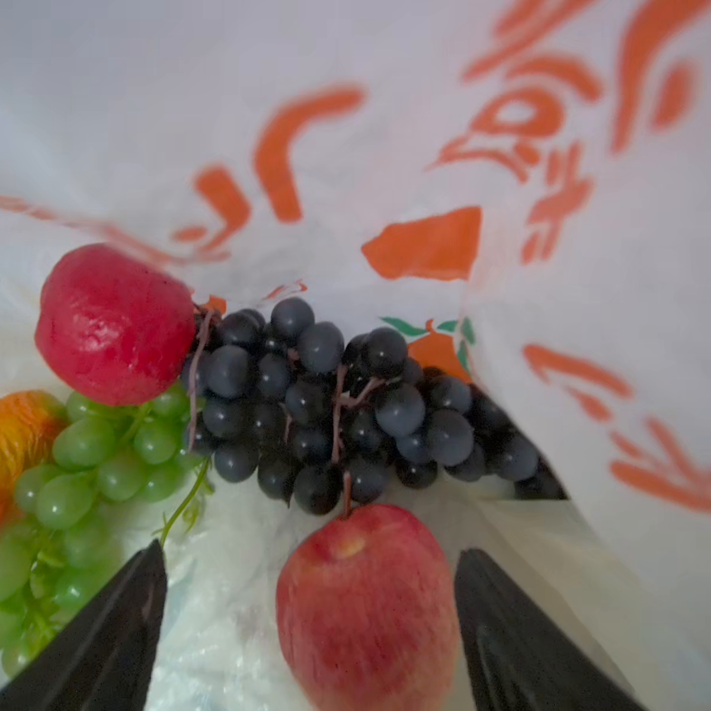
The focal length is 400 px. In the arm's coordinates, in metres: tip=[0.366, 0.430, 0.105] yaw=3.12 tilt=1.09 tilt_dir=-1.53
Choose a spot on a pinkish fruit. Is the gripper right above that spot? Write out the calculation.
Pinkish fruit: pixel (362, 610)
Where the gripper would land: (327, 594)
Error right in the image ≈ 0.011 m
Error up in the image ≈ -0.004 m
Image right, in the arm's axes = (cos(yaw), sin(yaw)) = (cos(3.12), sin(3.12)) = (-1.000, 0.022)
Image up, in the arm's axes = (-sin(yaw), cos(yaw)) = (-0.022, -1.000)
Move = error right × image right + error up × image up = 0.011 × (-1.000, 0.022) + (-0.004) × (-0.022, -1.000) = (-0.011, 0.004) m
Goal = tip + move = (0.366, 0.430) + (-0.011, 0.004) = (0.355, 0.434) m
Length of the move = √((-0.011)² + 0.004²) = 0.012 m
Lined up (within 0.02 m)? 0.012 < 0.02, so yes
